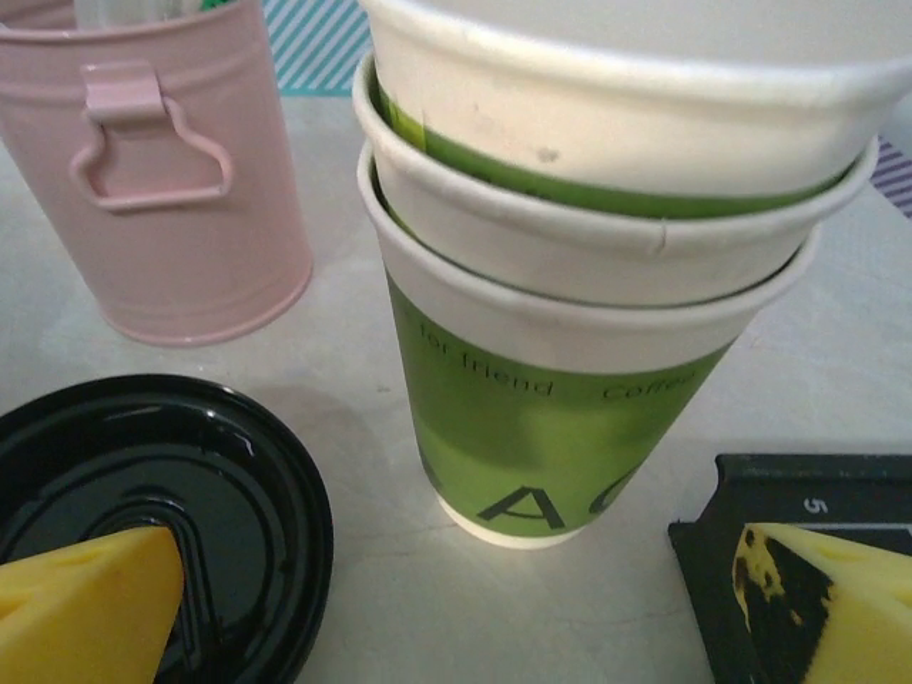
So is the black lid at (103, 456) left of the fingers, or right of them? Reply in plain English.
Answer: Compared with the jaws, the black lid at (103, 456) is off to the left.
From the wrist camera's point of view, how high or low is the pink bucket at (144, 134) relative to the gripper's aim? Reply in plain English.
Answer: The gripper's vertical error to the pink bucket at (144, 134), expressed in its own frame, is 2.2 inches up.
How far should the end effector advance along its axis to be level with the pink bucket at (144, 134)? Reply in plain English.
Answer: The approach depth from the fingertips to the pink bucket at (144, 134) is about 4.0 inches.
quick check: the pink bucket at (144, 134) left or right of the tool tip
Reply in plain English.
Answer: With the gripper as reference, the pink bucket at (144, 134) sits to the left.
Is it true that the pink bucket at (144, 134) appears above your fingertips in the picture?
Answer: Yes.
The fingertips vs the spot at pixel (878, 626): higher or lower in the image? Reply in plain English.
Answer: In the image, the fingertips appear higher than the spot at pixel (878, 626).
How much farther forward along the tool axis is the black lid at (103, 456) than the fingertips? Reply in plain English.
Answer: The approach-axis offset between the TCP and the black lid at (103, 456) is 2.0 inches.
